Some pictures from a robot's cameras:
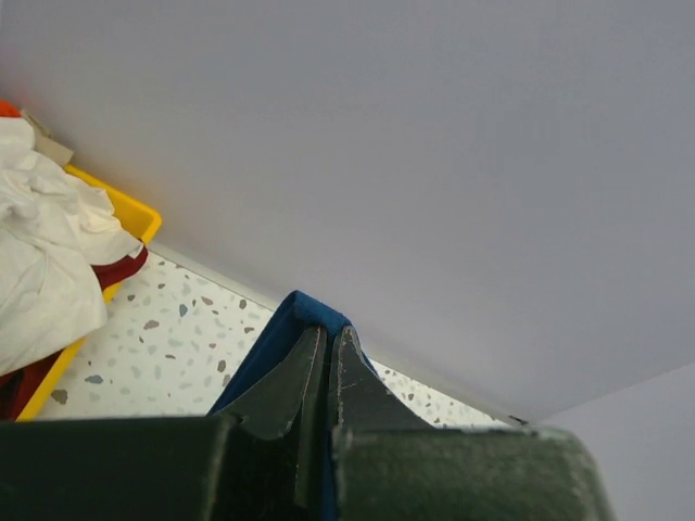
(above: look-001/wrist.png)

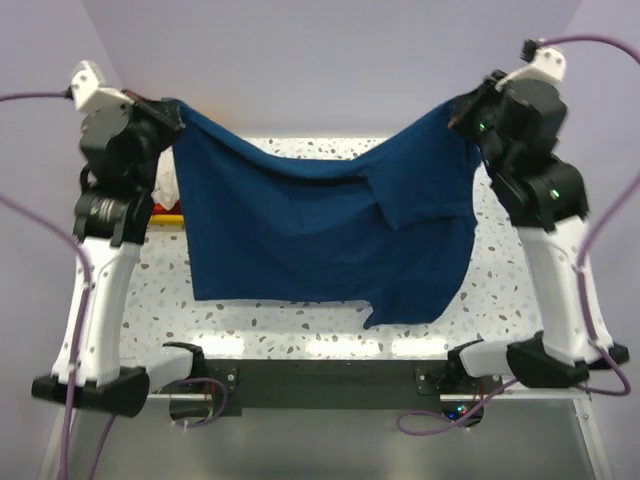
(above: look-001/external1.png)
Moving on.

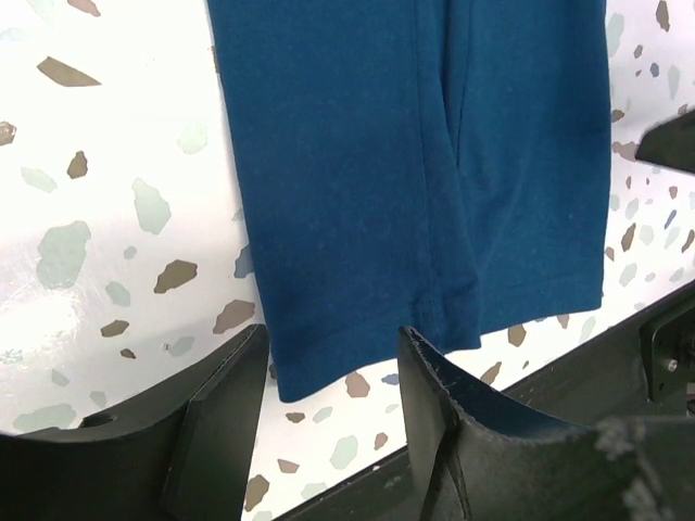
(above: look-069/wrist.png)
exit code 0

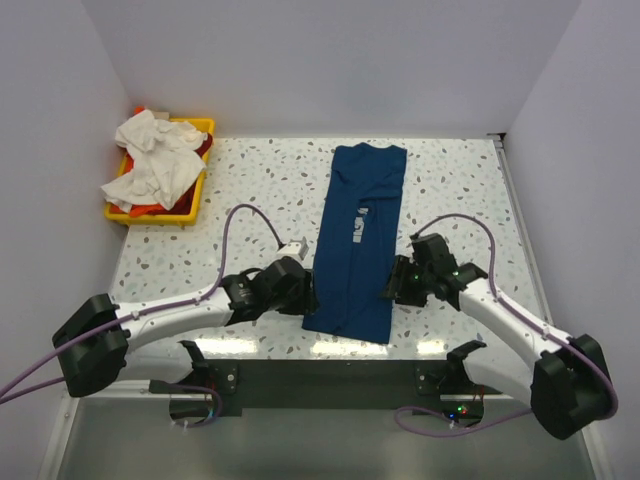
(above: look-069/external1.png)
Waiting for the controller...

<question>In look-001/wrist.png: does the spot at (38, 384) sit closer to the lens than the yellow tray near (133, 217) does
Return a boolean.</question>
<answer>True</answer>
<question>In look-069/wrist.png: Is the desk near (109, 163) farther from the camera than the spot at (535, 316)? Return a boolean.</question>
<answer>False</answer>
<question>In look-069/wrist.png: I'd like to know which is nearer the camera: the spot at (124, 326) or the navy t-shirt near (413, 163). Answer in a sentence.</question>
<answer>Of the spot at (124, 326) and the navy t-shirt near (413, 163), the shallower in depth is the spot at (124, 326).</answer>
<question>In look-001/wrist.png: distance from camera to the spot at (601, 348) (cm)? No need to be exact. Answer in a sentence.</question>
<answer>As far as I can tell, the spot at (601, 348) is 80cm from the camera.</answer>
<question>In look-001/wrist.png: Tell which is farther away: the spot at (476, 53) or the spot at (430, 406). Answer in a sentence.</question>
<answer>Comparing the spot at (430, 406) and the spot at (476, 53), the more distant object is the spot at (430, 406).</answer>
